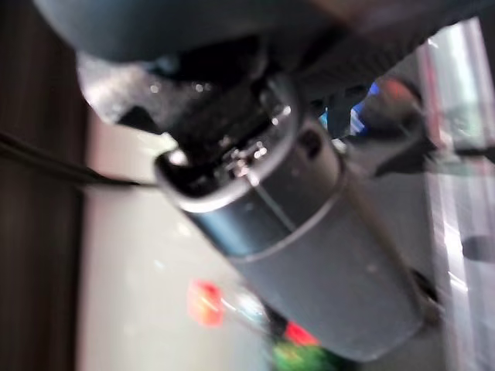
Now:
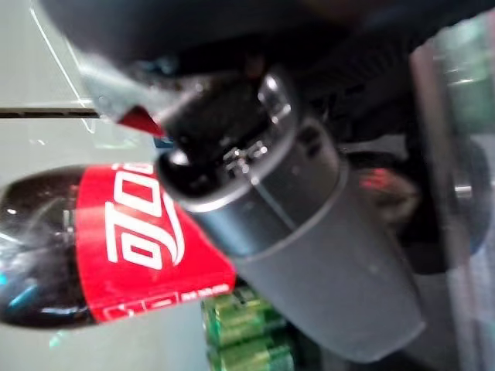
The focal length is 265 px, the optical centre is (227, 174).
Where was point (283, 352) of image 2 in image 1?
hidden
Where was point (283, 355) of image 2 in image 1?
hidden
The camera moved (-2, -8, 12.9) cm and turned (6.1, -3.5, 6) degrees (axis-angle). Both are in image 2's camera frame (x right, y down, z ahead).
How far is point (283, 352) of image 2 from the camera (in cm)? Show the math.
In image 1: hidden, so can't triangulate
Estimated depth ≈ 30.3 cm
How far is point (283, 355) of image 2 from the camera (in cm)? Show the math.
In image 1: hidden, so can't triangulate
Estimated depth ≈ 30.2 cm
